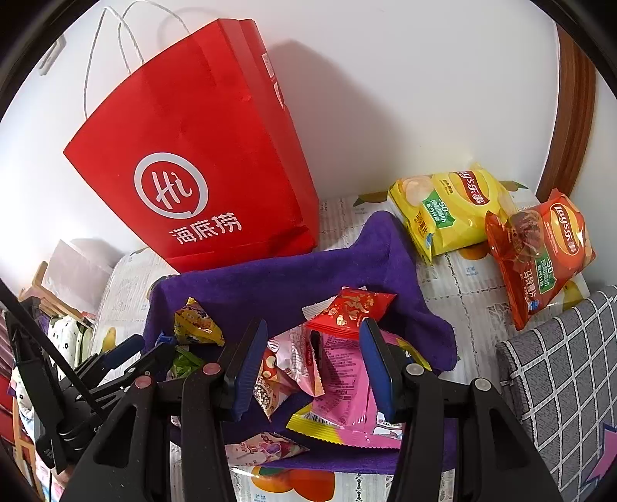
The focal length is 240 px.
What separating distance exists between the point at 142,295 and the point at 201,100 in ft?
1.190

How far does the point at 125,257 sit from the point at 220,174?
1.461 ft

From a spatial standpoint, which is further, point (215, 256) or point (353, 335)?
point (215, 256)

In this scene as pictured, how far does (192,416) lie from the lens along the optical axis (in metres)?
0.051

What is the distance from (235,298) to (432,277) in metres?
0.234

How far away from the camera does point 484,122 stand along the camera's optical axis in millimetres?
232

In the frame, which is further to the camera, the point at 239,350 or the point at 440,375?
the point at 440,375

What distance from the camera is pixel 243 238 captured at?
0.256 meters

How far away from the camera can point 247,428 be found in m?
0.188

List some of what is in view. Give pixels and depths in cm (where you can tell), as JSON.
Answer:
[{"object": "orange chip bag", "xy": [540, 246]}, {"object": "red packet", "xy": [351, 312], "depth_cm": 18.5}, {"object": "red paper bag", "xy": [201, 162], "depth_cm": 17.3}, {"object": "yellow chip bag", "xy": [452, 207], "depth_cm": 22.6}, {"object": "towel", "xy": [278, 277], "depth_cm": 26.7}, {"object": "grey checked cushion", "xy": [560, 367]}]

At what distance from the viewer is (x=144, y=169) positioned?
0.552ft

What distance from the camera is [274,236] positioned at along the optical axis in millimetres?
256

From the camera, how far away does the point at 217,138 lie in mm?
158

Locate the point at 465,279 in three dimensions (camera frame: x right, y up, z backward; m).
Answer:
(0.171, -0.019, -0.228)

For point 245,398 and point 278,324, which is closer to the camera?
point 245,398

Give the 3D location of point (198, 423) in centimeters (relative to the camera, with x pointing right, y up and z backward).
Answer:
(-3.2, -4.4, -4.9)

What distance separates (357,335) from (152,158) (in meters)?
0.229

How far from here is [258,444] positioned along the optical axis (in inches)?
4.98
